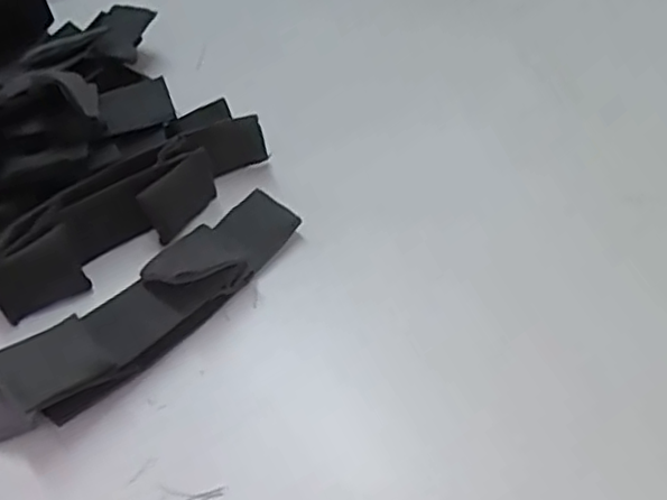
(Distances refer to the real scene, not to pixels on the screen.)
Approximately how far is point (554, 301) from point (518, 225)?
2.28 inches

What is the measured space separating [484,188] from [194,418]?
256 millimetres

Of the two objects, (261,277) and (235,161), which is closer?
(261,277)

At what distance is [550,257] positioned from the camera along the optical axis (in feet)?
1.66

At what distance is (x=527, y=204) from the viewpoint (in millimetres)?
513

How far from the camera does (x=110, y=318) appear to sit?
0.42 metres

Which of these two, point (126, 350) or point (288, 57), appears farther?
point (288, 57)

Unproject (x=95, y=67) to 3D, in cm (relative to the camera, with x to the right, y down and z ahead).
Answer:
(-16.4, -12.6, 50.4)

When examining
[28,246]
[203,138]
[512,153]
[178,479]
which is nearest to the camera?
[178,479]

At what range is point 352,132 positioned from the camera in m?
0.53

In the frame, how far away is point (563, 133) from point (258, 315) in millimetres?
269

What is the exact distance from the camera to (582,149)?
0.53m

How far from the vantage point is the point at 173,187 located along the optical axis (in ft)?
1.48

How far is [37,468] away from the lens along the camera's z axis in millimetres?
386

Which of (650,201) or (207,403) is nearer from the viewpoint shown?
(207,403)

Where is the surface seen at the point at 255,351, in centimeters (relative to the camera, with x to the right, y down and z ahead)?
(-4.5, 5.8, 41.7)

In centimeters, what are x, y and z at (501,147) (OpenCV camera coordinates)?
(12.2, -7.4, 52.3)

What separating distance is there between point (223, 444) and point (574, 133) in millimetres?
339

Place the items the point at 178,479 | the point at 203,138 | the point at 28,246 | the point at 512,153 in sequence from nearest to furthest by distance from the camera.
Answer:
the point at 178,479 < the point at 28,246 < the point at 203,138 < the point at 512,153

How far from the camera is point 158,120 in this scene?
1.607 ft

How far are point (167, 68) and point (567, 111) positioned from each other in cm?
30.9

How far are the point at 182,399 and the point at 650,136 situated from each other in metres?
0.39

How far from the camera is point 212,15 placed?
0.61 meters
